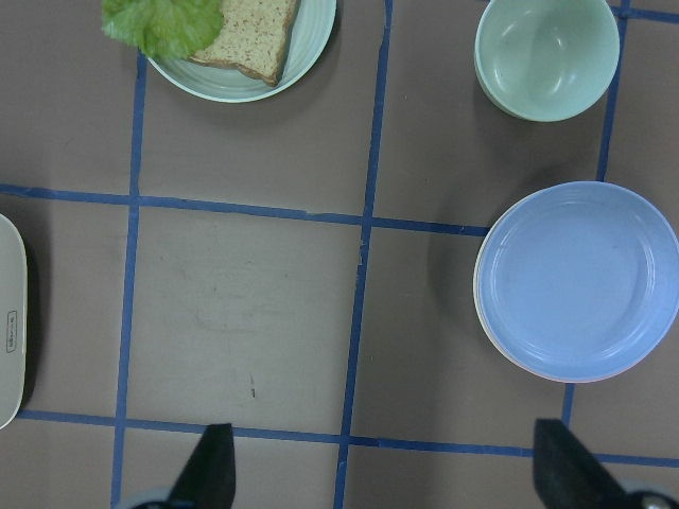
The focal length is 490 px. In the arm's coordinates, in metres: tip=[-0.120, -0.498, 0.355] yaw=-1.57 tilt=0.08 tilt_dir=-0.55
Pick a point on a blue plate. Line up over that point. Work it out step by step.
Blue plate: pixel (576, 273)
Where the gripper would land: (342, 296)
Offset right in the picture ≈ 0.247 m
Offset up in the picture ≈ 0.019 m
Picture right, in the arm's axes = (cos(yaw), sin(yaw)) = (cos(-1.57), sin(-1.57)) = (0.001, -1.000)
Picture up, in the arm's axes = (-sin(yaw), cos(yaw)) = (1.000, 0.001)
Move = offset right × picture right + offset up × picture up = 0.247 × (0.001, -1.000) + 0.019 × (1.000, 0.001) = (0.019, -0.247) m
Goal = tip + move = (-0.120, -0.498) + (0.019, -0.247) = (-0.101, -0.745) m
Distance to move = √(0.019² + (-0.247)²) = 0.248 m
Lined up already (within 0.02 m)? 0.248 ≥ 0.02, so no
